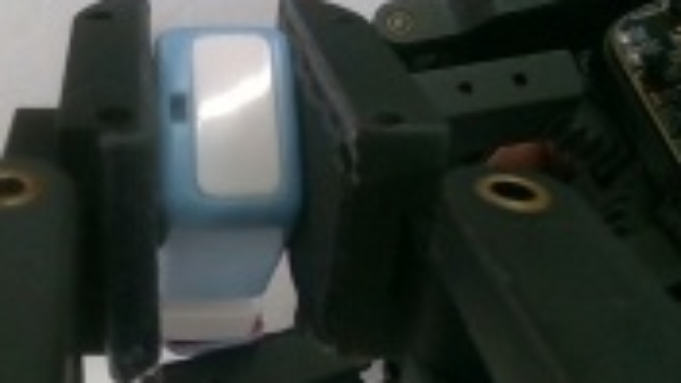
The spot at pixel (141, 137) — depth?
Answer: 0.081 metres
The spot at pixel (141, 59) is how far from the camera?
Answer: 0.094 metres
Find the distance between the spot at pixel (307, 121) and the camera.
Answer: 0.096 metres
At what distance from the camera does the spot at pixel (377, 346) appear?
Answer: 0.096 metres
